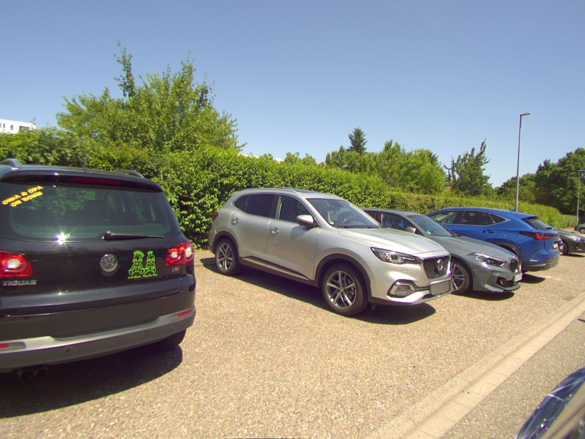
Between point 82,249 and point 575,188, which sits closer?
point 82,249

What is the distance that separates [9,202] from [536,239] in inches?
384

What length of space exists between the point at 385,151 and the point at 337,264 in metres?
14.5

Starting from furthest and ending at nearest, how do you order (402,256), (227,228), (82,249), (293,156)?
(293,156) → (227,228) → (402,256) → (82,249)

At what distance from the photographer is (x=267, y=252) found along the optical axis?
6024 millimetres

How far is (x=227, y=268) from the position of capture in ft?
22.3

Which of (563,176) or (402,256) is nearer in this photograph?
(402,256)

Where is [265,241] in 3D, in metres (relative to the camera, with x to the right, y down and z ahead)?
(-0.45, 0.36, 6.08)

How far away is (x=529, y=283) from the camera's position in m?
8.58

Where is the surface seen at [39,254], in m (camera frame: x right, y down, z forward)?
(-1.53, 0.21, 2.09)

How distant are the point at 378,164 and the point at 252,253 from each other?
43.0 ft

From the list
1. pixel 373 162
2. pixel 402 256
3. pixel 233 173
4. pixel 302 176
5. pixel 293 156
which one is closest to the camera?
pixel 402 256

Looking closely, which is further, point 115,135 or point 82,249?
point 115,135

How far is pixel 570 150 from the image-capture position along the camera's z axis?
248 ft

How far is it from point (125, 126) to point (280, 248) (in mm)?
6310

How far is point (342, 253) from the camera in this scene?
5.00m

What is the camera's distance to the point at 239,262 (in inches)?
262

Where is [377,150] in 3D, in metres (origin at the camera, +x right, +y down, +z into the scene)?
(4.68, -3.67, 20.52)

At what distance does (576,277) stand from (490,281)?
16.7ft

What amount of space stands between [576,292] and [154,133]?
1024 cm

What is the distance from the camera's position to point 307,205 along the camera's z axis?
569cm

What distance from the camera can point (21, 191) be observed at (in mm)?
2284

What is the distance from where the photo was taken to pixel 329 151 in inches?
797
